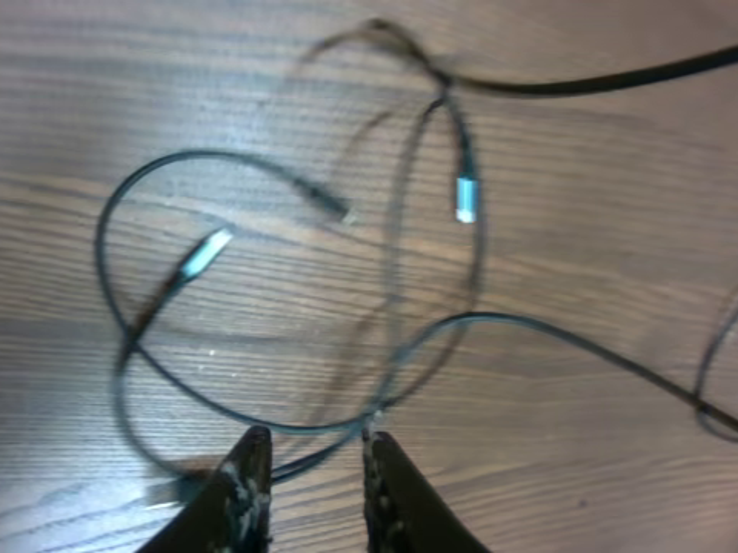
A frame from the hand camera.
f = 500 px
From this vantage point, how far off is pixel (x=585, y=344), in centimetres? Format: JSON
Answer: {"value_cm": 41.7}
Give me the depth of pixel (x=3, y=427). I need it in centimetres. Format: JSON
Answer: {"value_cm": 24.1}
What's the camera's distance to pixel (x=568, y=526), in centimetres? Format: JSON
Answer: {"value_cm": 45.1}
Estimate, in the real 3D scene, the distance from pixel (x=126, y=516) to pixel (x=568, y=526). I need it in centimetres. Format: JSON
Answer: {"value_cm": 36.8}
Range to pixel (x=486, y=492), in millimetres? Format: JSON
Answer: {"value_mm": 400}
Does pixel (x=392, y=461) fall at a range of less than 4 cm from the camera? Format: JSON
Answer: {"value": false}
